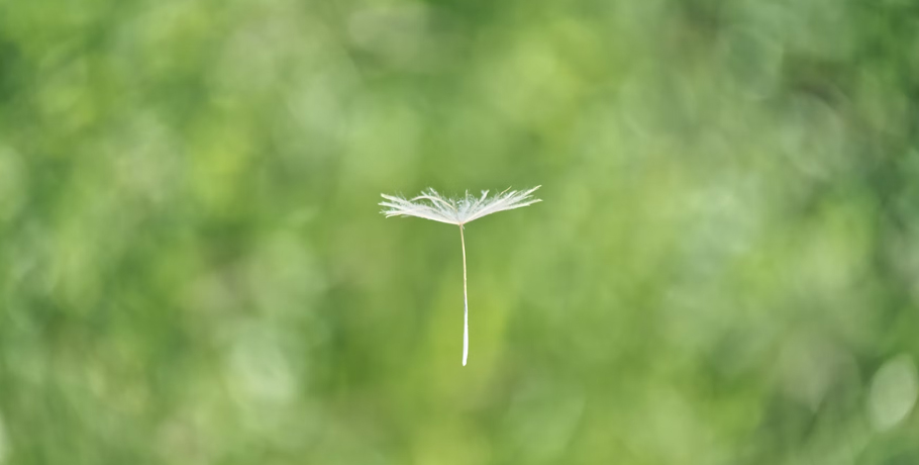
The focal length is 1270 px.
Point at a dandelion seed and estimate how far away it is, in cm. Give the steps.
Pixel: (458, 218)
Edges: (452, 198), (465, 364)
Size in the image = sqrt((465 - 452)**2 + (364 - 198)**2) = 167 px
Real size ~ 1.3 cm
Distance = focal length * real size / size in the image = 1270 * 1.3 / 167 = 9.9 cm
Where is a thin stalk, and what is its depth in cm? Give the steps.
Pixel: (465, 302)
Edges: (462, 224), (465, 365)
Size in the image = sqrt((465 - 462)**2 + (365 - 224)**2) = 141 px
Real size ~ 1.1 cm
Distance = focal length * real size / size in the image = 1270 * 1.1 / 141 = 9.9 cm
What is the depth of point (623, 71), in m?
0.105
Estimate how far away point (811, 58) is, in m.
0.107
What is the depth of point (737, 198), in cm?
10.6
